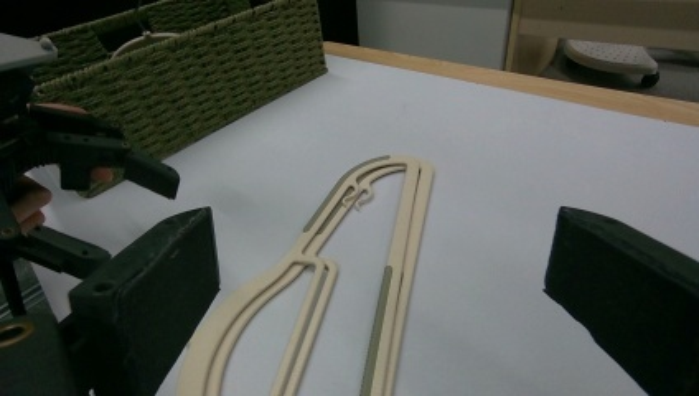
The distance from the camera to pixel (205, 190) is 37.2 centimetres.
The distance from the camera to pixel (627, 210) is 27.4 centimetres.
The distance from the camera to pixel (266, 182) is 36.9 centimetres.
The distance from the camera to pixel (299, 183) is 35.8 centimetres.
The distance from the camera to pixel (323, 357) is 22.1 centimetres.
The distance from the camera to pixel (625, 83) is 154.1 centimetres.
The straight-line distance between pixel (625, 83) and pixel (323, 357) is 189.0 centimetres.
